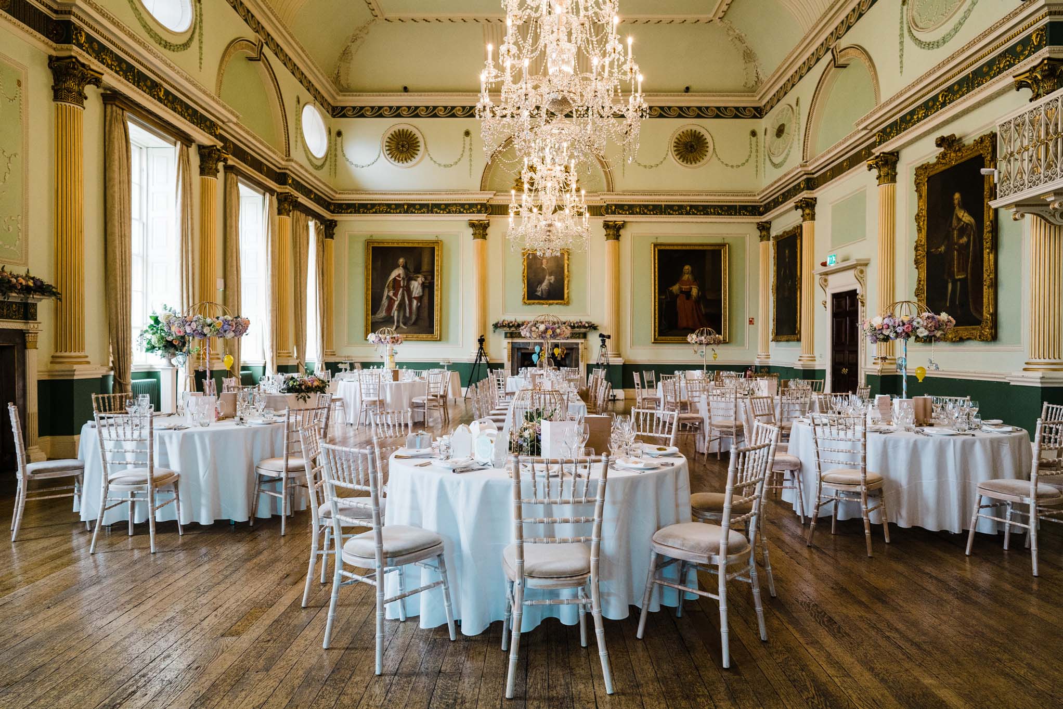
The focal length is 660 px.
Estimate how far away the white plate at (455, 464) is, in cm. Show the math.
Endpoints: (433, 465), (477, 463)
True size ≈ 23.9 cm
Size in pixels = √((477 - 433)² + (465 - 463)²) = 44 px
Distance = focal length · true size / size in pixels = 660 · 23.9 / 44 = 358.5 cm
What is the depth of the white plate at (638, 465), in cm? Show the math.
Endpoints: (615, 461), (659, 467)
True size ≈ 24.0 cm
Size in pixels = √((659 - 615)² + (467 - 461)²) = 44 px
Distance = focal length · true size / size in pixels = 660 · 24.0 / 44 = 360.0 cm
